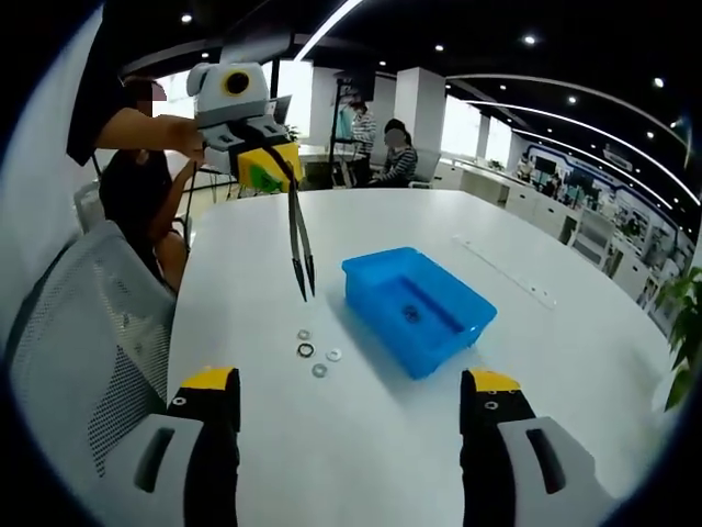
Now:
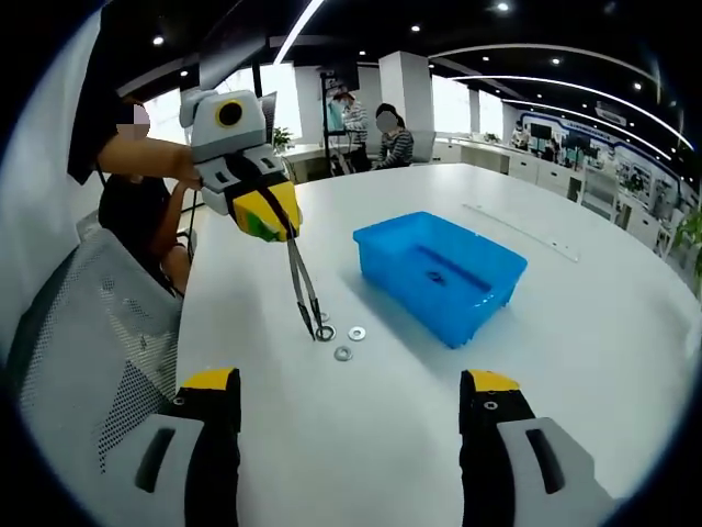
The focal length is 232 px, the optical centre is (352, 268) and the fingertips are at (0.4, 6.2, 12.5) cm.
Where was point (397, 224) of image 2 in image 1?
[384, 258]
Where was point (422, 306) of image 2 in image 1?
[395, 338]
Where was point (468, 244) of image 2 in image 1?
[447, 286]
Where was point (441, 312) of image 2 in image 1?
[411, 345]
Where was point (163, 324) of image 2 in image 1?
[155, 315]
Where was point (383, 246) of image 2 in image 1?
[367, 278]
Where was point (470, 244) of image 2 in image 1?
[448, 286]
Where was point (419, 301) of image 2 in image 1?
[393, 333]
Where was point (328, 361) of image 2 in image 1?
[306, 376]
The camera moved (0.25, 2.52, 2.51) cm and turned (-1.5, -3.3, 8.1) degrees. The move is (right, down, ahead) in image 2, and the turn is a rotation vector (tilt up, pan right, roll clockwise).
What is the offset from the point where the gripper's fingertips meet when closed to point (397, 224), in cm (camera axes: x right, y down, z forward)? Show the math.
Same point in image 1: (384, 258)
Lens distortion: small
With the camera's turn undone = (384, 258) rotated by (1.5, 3.3, -8.1) degrees = (396, 246)
Shift in y = 246 - 224 = 22 px
Pixels from centre = 246 - 268 = -22 px
Depth = (focal length · move down - pixels from centre · move ahead) / shift = (232 · 2.52 - (-22) · 2.51) / 22 = (584.64 - (-55.22)) / 22 = 639.86 / 22 = 29.1 cm
Right of the camera ≈ 5.8 cm
Down from the camera ≈ -5.6 cm
Offset = (right, down, depth) - fingertips = (5.8, -5.6, 29.1) - (0.4, 6.2, 12.5) = (5.4, -11.8, 16.6) cm
Between the fingers? no
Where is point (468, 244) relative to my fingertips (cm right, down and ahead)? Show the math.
Same point in image 1: (447, 286)
Lens distortion: too large to triangulate
Estimated depth ≈ 25.5 cm
Right of the camera ≈ 14.1 cm
Down from the camera ≈ -2.9 cm
Offset = (right, down, depth) - fingertips = (14.1, -2.9, 25.5) - (0.4, 6.2, 12.5) = (13.7, -9.1, 13.0) cm
Between the fingers? no
